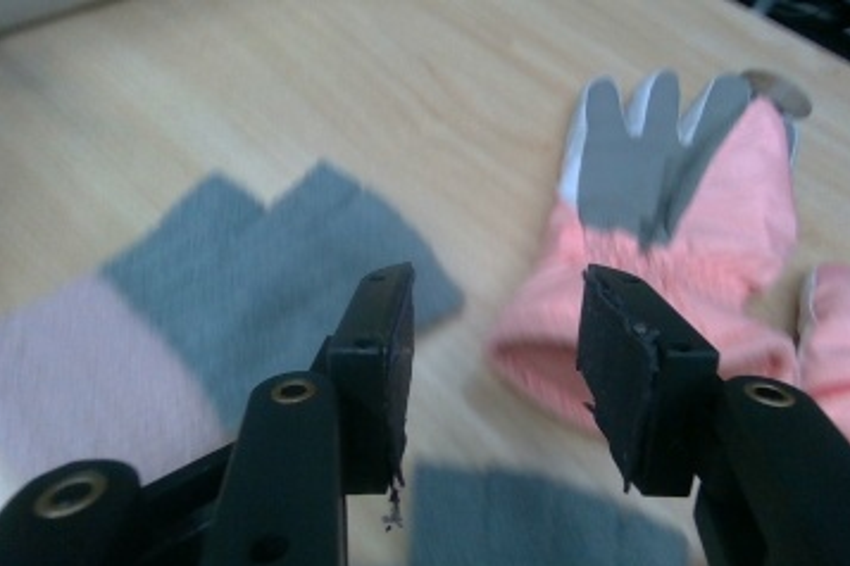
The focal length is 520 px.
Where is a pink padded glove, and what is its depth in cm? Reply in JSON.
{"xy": [672, 210], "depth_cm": 21.1}
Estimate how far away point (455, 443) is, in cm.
18.5
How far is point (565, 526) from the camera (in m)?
0.166
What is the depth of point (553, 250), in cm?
20.1
